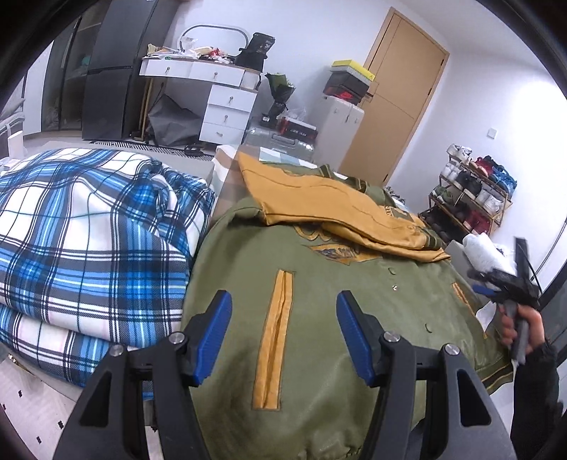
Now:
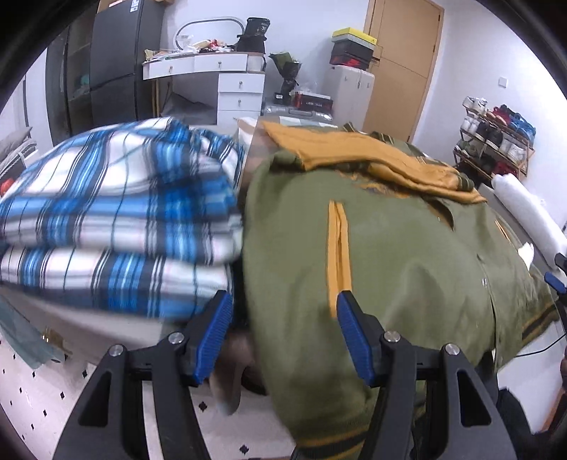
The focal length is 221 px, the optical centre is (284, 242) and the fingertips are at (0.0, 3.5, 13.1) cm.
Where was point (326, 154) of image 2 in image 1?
[290, 210]
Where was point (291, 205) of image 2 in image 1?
[242, 273]
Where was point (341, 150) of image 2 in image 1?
[307, 205]
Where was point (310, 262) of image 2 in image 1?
[245, 344]
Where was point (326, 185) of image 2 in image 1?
[281, 248]
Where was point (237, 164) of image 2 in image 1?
[202, 225]
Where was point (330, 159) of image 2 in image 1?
[293, 216]
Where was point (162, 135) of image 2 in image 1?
[128, 189]
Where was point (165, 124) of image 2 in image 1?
[134, 171]
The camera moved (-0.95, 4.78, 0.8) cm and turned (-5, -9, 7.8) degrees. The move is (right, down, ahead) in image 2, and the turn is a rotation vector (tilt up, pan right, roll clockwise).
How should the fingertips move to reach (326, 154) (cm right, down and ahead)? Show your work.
In image 1: (290, 210)
Lens distortion: too large to triangulate
Estimated depth: about 28.8 cm
Right of the camera: about 6.0 cm
Down from the camera: about -12.4 cm
Offset = (right, down, depth) - fingertips = (6.0, -12.4, 28.8) - (0.0, 3.5, 13.1) = (6.0, -15.9, 15.7) cm
Between the fingers? no
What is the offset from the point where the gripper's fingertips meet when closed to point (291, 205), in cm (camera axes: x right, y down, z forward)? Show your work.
In image 1: (242, 273)
Lens distortion: small
Without the rotation = (242, 273) rotated by (5, 9, -7.8) degrees = (281, 256)
Shift in y = 256 - 205 = 51 px
Pixels from centre = 256 - 242 = 14 px
Depth = (focal length * move down - pixels from centre * move ahead) / shift = (221 * 4.78 - 14 * 0.8) / 51 = (1056.38 - 11.2) / 51 = 1045.18 / 51 = 20.5 cm
Right of the camera = (x - centre x) * depth / focal length = (291 - 284) * 20.5 / 221 = 0.6 cm
Down from the camera = (y - centre y) * depth / focal length = (205 - 242) * 20.5 / 221 = -3.4 cm
Offset = (right, down, depth) - fingertips = (0.6, -3.4, 20.5) - (0.0, 3.5, 13.1) = (0.6, -6.9, 7.4) cm
Between the fingers? no
